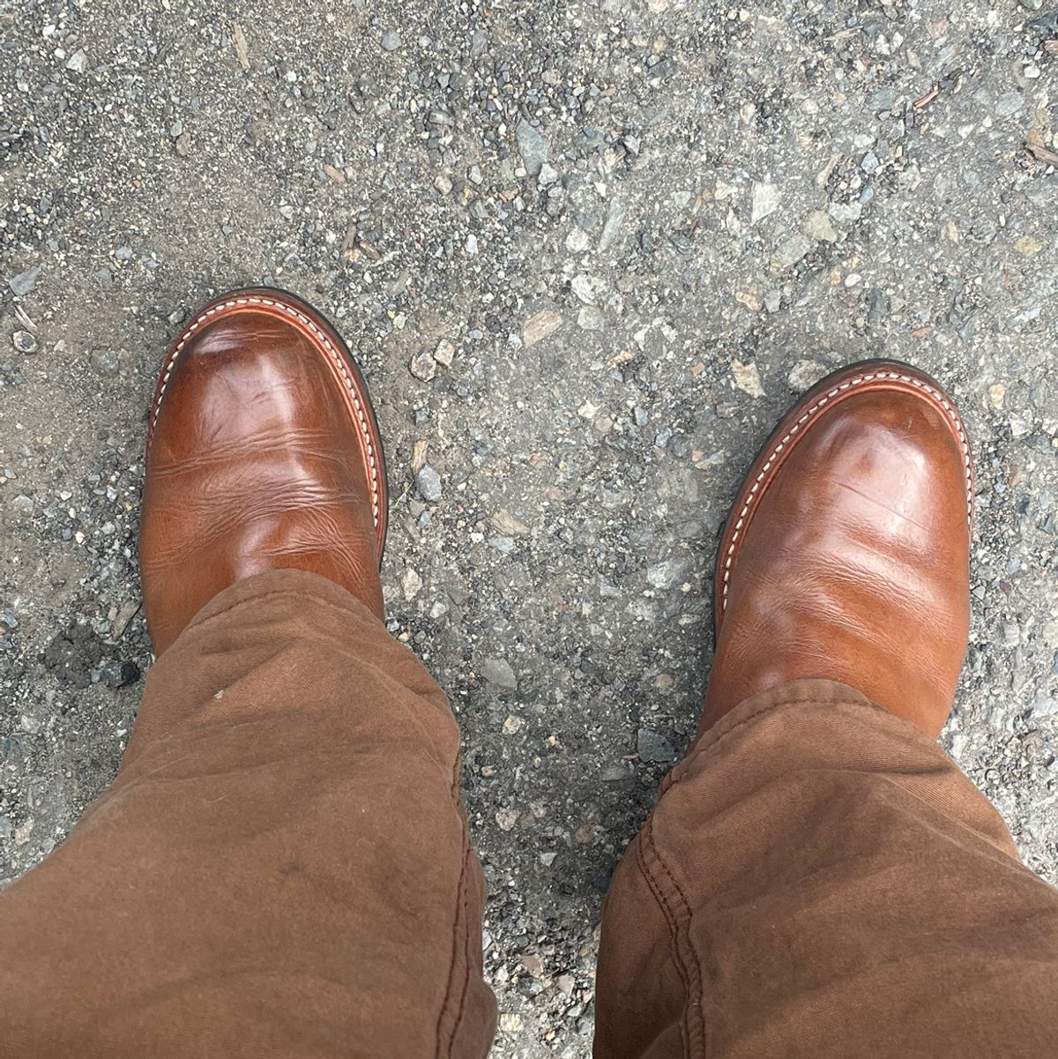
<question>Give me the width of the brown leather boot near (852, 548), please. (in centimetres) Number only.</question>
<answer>10.6</answer>
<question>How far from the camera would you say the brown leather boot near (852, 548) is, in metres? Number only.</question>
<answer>0.539</answer>
